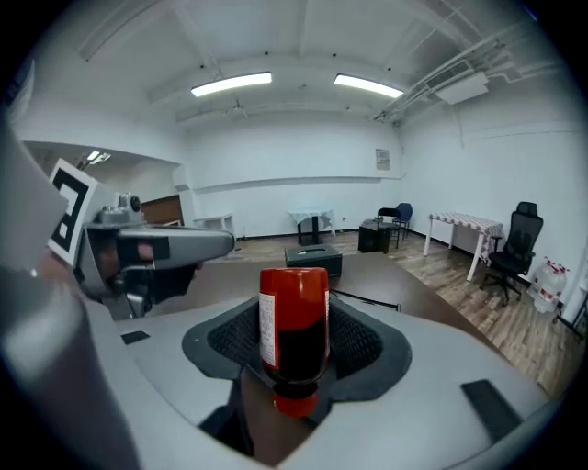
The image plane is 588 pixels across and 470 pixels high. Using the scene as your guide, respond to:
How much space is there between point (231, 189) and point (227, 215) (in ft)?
2.379

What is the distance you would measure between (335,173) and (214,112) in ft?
11.424

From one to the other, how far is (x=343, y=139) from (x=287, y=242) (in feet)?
10.210

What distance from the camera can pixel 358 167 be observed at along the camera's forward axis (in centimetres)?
339.7

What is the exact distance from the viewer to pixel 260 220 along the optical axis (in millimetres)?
3741

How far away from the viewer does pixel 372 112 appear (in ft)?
9.034

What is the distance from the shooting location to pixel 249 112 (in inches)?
110.61

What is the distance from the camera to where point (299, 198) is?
11.898 feet

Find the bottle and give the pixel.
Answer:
(295,308)

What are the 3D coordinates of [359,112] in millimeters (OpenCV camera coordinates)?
(1726, -3195, 2861)

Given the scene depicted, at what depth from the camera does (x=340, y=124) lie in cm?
309.2

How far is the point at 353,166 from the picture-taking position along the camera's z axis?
339.6 cm

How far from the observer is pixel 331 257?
1.715ft

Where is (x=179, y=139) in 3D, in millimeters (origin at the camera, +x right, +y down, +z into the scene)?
(-3167, -2539, 2740)

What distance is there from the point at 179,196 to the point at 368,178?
552.7 centimetres
